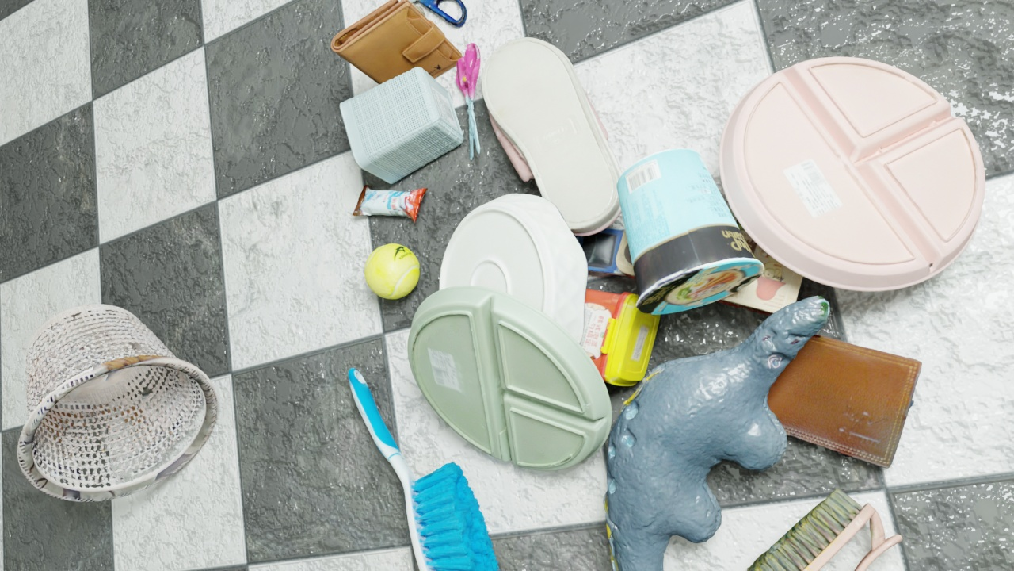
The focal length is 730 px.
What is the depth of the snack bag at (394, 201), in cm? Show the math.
Opposite edges: (358, 199), (420, 205)
Real span across the view: about 7.7 cm
Apparent span = sqrt((420 - 358)^2 + (205 - 199)^2) = 62 px
Distance = focal length * real span / apparent span = 730 * 7.7 / 62 = 90.7 cm
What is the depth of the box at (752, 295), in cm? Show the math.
Opposite edges: (622, 238), (801, 285)
Real span across the view: about 18.0 cm
Apparent span = sqrt((801 - 622)^2 + (285 - 238)^2) = 185 px
Distance = focal length * real span / apparent span = 730 * 18.0 / 185 = 71.0 cm
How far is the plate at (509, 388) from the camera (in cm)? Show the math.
Opposite edges: (423, 301), (592, 454)
Real span across the view: about 22.6 cm
Apparent span = sqrt((592 - 423)^2 + (454 - 301)^2) = 228 px
Distance = focal length * real span / apparent span = 730 * 22.6 / 228 = 72.4 cm
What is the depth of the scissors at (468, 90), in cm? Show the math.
Opposite edges: (468, 44), (469, 159)
Real span across the view: about 13.7 cm
Apparent span = sqrt((469 - 468)^2 + (159 - 44)^2) = 115 px
Distance = focal length * real span / apparent span = 730 * 13.7 / 115 = 87.0 cm
